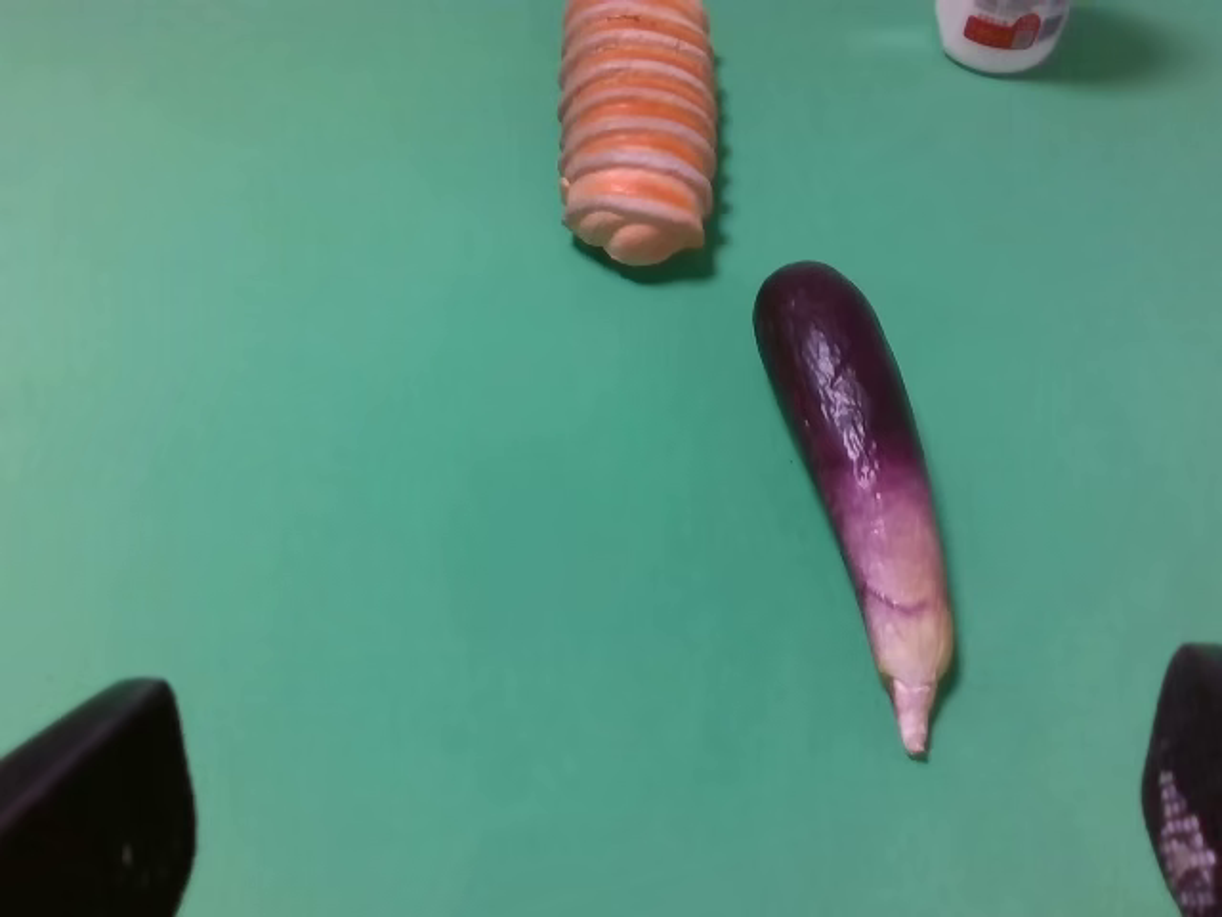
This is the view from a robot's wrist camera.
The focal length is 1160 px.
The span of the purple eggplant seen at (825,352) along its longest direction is 12.5 cm.
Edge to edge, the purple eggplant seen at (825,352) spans 2.9 cm.
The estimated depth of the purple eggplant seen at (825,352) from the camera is 32.5 cm.
